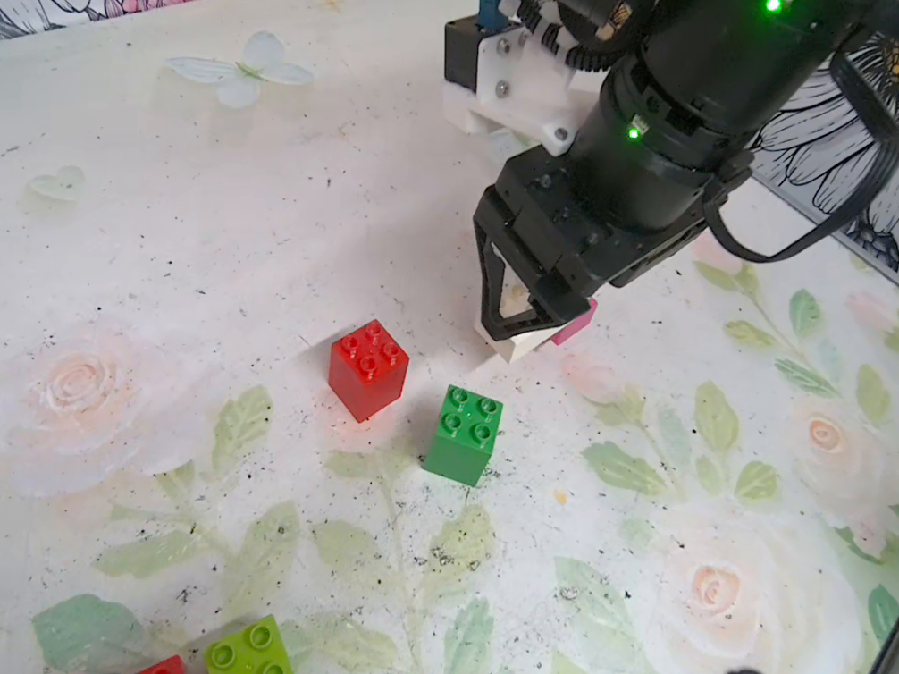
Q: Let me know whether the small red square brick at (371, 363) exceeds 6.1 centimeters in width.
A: no
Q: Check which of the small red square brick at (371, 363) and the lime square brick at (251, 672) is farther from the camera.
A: the small red square brick
